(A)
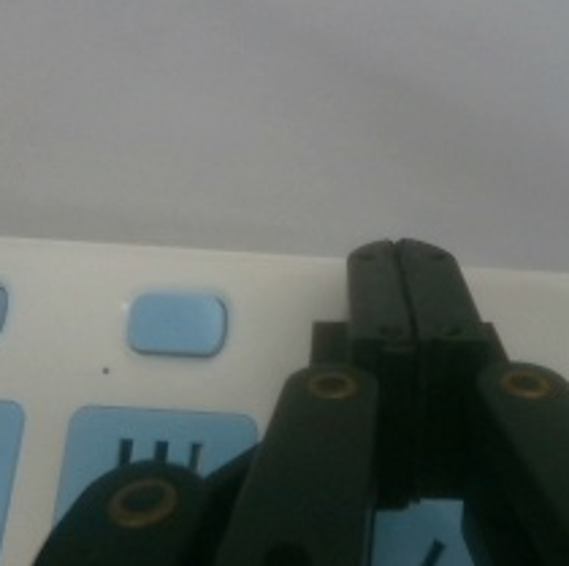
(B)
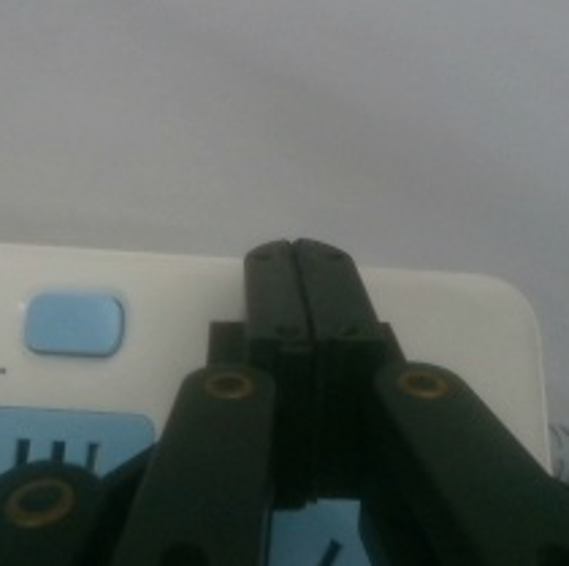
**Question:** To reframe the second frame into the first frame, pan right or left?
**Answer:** left

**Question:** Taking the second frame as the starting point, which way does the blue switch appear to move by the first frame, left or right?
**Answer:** right

